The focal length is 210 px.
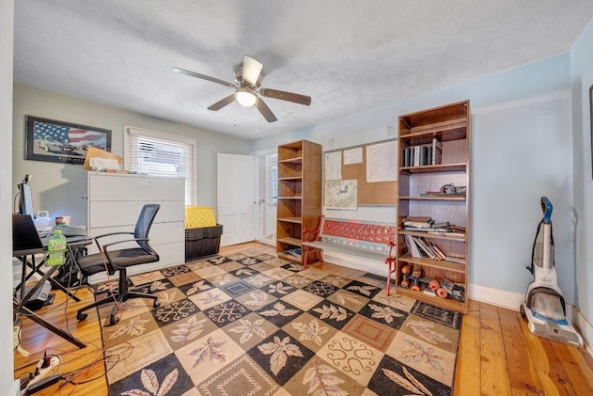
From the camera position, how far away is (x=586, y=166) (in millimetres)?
1603

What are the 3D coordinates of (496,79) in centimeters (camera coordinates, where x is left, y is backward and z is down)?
(-206, -213, -122)

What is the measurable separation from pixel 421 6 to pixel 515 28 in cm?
84

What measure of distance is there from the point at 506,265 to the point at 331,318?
6.07 feet

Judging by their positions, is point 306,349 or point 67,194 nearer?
point 306,349

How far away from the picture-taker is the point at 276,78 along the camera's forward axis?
7.51ft

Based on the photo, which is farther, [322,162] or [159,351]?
[322,162]

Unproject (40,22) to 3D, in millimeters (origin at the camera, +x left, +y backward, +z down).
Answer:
(1950, -1575, -1341)

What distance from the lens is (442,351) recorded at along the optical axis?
150cm

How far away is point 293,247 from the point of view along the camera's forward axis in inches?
153

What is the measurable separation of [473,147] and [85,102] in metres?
5.02

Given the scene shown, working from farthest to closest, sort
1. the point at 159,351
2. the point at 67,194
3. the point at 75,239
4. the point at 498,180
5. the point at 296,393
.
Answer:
1. the point at 67,194
2. the point at 498,180
3. the point at 75,239
4. the point at 159,351
5. the point at 296,393

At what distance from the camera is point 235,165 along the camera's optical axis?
14.9ft

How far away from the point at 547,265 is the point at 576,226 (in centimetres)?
43

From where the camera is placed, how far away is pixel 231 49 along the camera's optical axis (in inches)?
72.1

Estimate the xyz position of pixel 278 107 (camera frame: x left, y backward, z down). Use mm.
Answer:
(269, -3064, -1341)

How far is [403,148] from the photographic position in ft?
8.02

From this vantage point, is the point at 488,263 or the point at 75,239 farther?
the point at 488,263

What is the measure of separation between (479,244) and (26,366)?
387cm

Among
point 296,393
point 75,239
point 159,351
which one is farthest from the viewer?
point 75,239

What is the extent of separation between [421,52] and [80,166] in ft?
14.5

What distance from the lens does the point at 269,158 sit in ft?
16.4

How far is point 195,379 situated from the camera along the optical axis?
4.13ft
